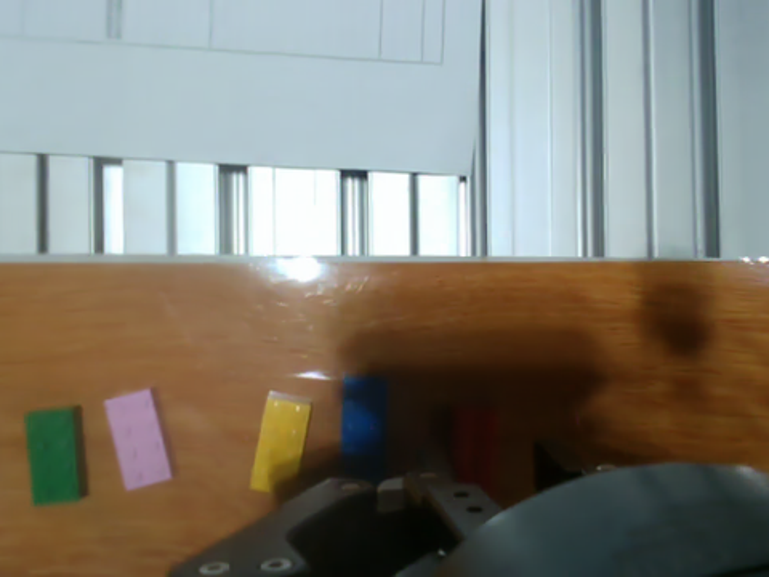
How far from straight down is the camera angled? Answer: Roughly 6 degrees.
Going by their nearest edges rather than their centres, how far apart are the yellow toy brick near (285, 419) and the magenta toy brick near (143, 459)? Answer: Roughly 2.8 cm.
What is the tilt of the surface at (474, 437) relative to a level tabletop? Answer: Roughly 4 degrees.
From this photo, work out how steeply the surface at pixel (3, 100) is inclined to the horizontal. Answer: Roughly 2 degrees.
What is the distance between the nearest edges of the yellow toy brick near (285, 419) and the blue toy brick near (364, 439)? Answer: Roughly 1.2 cm.
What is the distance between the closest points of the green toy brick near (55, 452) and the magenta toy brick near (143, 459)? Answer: Roughly 0.9 cm.
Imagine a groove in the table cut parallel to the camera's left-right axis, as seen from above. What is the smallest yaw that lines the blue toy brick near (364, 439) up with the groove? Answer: Roughly 90 degrees.
